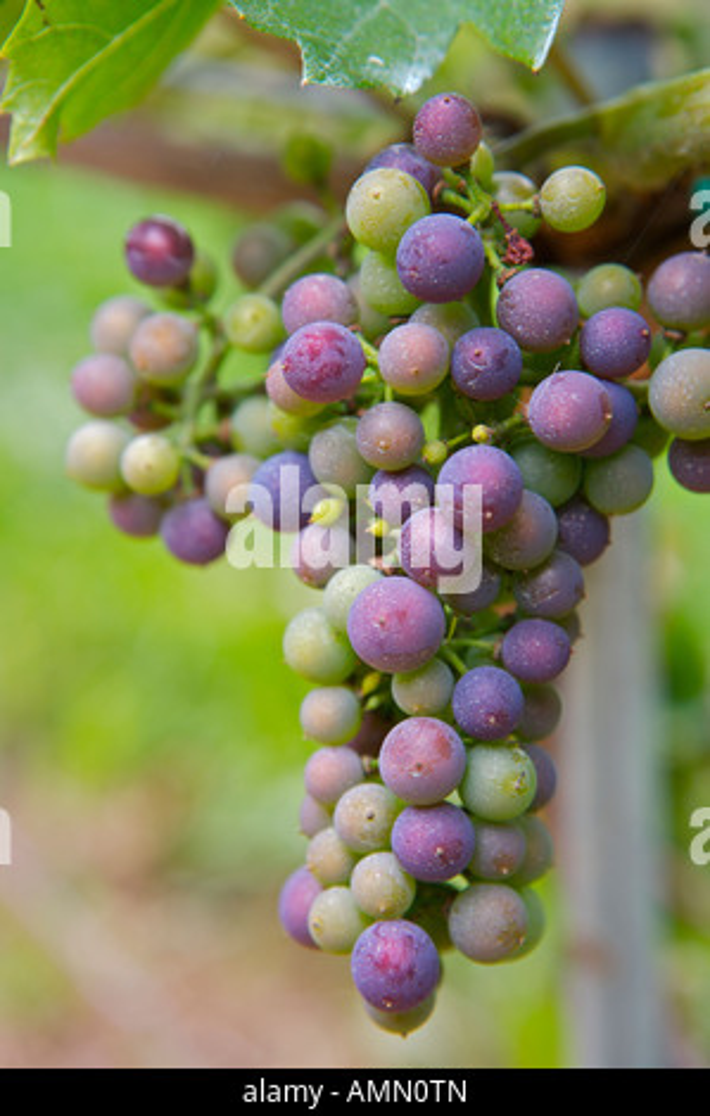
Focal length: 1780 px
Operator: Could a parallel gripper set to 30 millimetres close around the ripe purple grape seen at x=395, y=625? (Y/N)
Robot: Y
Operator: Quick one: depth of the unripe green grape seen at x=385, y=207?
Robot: 261 millimetres
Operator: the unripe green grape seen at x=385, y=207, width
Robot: 12 millimetres
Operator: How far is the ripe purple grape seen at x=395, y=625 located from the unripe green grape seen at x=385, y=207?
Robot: 62 millimetres
